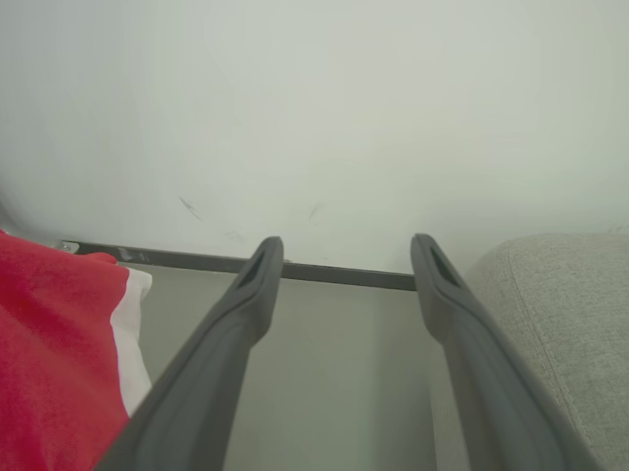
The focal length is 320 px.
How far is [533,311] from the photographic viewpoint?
0.249 m

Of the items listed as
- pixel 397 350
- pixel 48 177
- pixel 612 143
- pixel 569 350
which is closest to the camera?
pixel 569 350

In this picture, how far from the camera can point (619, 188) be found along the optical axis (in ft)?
1.578

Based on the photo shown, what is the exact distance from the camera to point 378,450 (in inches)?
18.24

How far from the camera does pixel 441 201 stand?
0.559 metres

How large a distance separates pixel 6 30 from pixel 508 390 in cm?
79.7

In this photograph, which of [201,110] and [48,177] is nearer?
[201,110]

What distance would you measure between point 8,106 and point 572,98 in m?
0.952

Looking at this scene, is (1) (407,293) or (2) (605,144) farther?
(1) (407,293)

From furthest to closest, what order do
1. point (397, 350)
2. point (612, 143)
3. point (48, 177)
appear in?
point (48, 177) > point (397, 350) > point (612, 143)

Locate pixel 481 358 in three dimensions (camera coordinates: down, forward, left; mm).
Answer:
(26, 66, -35)

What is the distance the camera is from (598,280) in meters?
0.244

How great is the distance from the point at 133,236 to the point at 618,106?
3.020 ft

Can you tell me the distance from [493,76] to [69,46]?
651 millimetres

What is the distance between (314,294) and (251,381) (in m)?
0.219

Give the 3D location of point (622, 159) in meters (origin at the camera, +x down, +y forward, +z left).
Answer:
(-0.116, 0.455, -0.467)

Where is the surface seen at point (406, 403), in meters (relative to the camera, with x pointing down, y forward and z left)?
(0.272, 0.515, -0.150)

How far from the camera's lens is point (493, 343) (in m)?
0.068

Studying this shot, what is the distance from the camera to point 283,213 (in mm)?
638

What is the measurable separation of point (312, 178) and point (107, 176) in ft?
1.383

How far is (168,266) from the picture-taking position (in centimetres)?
78.5

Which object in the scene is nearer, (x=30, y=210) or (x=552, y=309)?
(x=552, y=309)

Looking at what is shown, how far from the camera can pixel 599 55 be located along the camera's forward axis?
1.267ft
